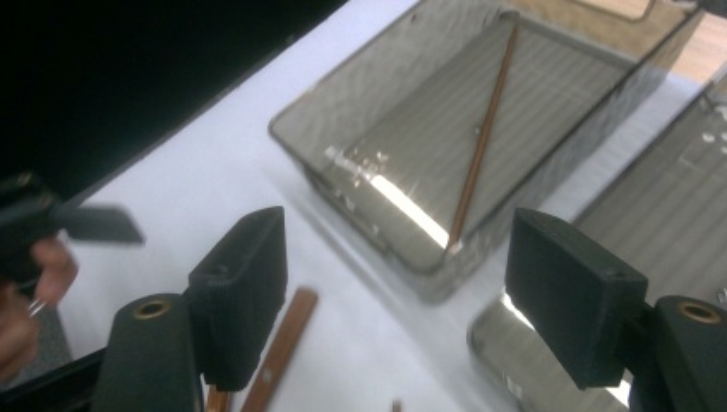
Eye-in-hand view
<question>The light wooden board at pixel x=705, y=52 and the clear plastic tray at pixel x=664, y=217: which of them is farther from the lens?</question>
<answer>the light wooden board</answer>
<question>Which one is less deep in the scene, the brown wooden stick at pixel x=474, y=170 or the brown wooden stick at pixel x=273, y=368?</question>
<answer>the brown wooden stick at pixel x=273, y=368</answer>
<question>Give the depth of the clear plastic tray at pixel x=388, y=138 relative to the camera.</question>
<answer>319 mm</answer>
